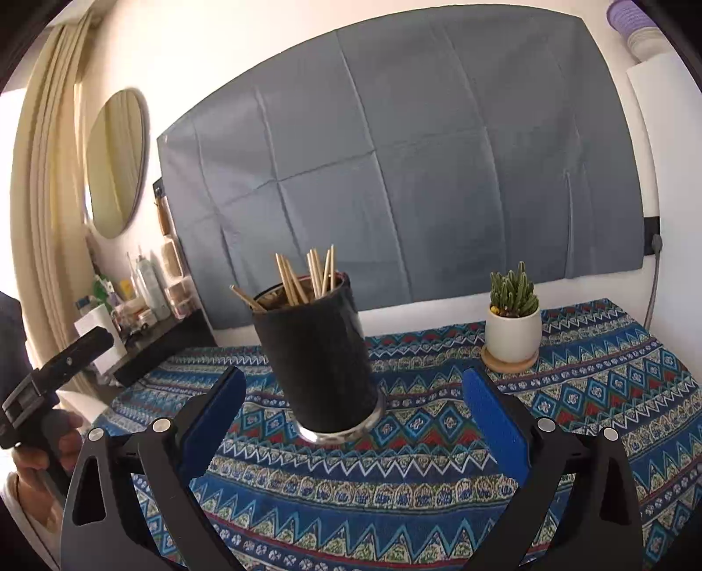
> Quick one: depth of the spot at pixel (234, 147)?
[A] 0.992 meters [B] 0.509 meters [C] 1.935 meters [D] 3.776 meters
B
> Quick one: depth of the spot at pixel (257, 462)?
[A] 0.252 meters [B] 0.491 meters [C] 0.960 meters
A
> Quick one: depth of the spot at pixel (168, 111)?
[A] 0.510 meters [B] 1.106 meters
A
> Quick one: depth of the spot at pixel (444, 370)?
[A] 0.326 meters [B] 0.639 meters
A
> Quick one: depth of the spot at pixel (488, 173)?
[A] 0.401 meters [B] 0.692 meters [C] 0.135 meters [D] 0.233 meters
A
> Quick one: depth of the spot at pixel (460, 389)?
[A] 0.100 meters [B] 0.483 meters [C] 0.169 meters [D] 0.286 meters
D
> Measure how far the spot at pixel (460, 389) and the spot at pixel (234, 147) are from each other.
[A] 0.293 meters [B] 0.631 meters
B
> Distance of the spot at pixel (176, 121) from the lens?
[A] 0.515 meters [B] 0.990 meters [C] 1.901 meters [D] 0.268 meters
A
